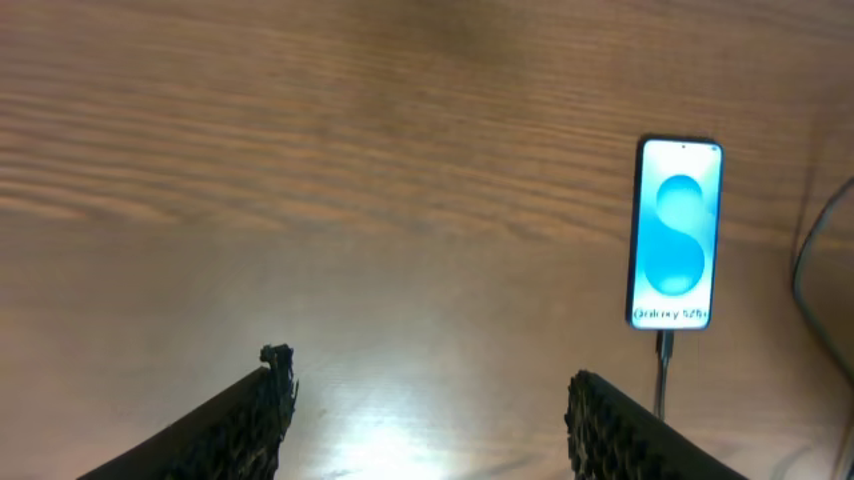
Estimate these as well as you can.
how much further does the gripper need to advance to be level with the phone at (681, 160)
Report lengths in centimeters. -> Measured along the approach axis, the fingertips are short of the phone at (681, 160) by 27.8 centimeters.
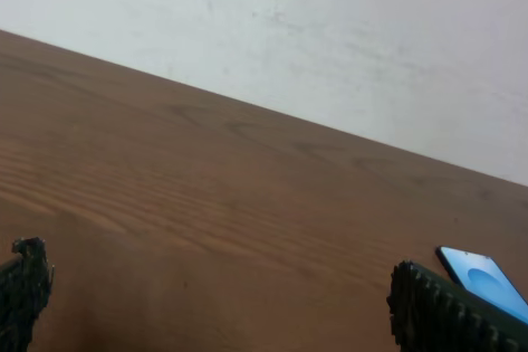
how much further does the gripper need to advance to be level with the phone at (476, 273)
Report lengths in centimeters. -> Measured along the approach axis, the fingertips are short of the phone at (476, 273) by 23.0 centimeters.
